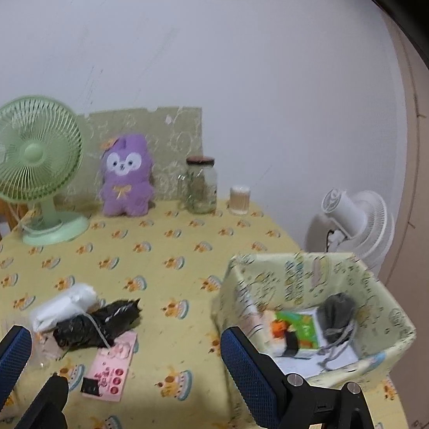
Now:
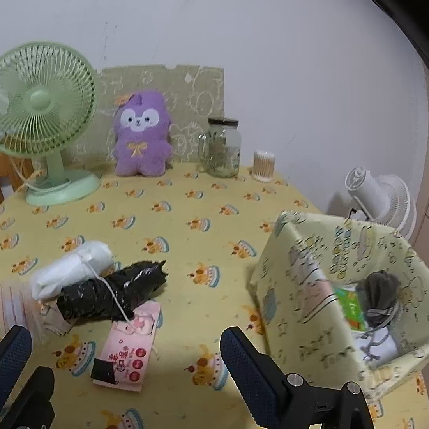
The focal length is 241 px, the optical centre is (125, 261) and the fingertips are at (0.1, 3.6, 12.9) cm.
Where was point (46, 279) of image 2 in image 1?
[44, 315]
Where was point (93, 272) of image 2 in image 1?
[81, 310]
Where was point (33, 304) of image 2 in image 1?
[33, 335]
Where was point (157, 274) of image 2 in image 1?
[132, 310]
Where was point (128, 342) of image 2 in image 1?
[109, 364]
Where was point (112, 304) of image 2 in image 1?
[96, 335]
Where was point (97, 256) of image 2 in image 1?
[84, 297]
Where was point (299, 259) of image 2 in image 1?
[238, 297]
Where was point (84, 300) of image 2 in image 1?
[74, 332]
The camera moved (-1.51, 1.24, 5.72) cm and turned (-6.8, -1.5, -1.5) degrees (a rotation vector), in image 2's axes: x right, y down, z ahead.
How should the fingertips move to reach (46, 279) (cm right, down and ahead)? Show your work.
In image 1: (44, 315)
Lens distortion: small
Without the rotation = (44, 315) rotated by (6.8, 1.5, 1.5) degrees = (51, 283)
Disparity in x = 51 − 46 = 5 px, too small to triangulate
Depth ≈ 21.5 cm
Right of the camera ≈ -7.3 cm
Down from the camera ≈ 1.6 cm
Offset = (right, down, depth) − fingertips = (-7.3, 1.6, 21.5) − (0.1, 3.6, 12.9) = (-7.4, -2.0, 8.6) cm
If I closed now, would that point be between the fingertips? no
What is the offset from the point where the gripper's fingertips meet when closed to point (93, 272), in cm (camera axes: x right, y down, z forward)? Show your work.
In image 1: (81, 310)
Lens distortion: small
Without the rotation = (81, 310) rotated by (6.8, 1.5, 1.5) degrees = (87, 280)
Disparity in y = 280 − 272 = 8 px, too small to triangulate
Depth ≈ 22.0 cm
Right of the camera = (x − centre x) × depth / focal length = (93 − 125) × 22.0 / 241 = -2.9 cm
Down from the camera = (y − centre y) × depth / focal length = (272 − 261) × 22.0 / 241 = 1.0 cm
Offset = (right, down, depth) − fingertips = (-2.9, 1.0, 22.0) − (0.1, 3.6, 12.9) = (-3.0, -2.6, 9.1) cm
If I closed now, would that point be between the fingertips? no
